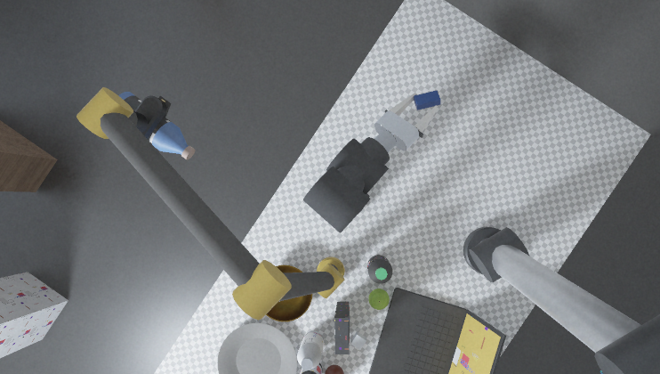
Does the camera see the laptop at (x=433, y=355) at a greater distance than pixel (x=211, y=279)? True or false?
false
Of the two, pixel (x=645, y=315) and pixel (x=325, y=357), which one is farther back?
Of pixel (x=645, y=315) and pixel (x=325, y=357), the more remote from the camera is pixel (x=645, y=315).
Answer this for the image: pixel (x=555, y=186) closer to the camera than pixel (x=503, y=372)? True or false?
true
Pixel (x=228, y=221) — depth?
Measured from the camera, pixel (x=228, y=221) is 2.15 m away.
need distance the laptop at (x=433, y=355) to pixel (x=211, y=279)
The distance from the laptop at (x=433, y=355) to pixel (x=211, y=279) is 1.29 m.
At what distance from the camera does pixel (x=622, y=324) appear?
As far as I can tell, pixel (x=622, y=324) is 0.66 m from the camera.
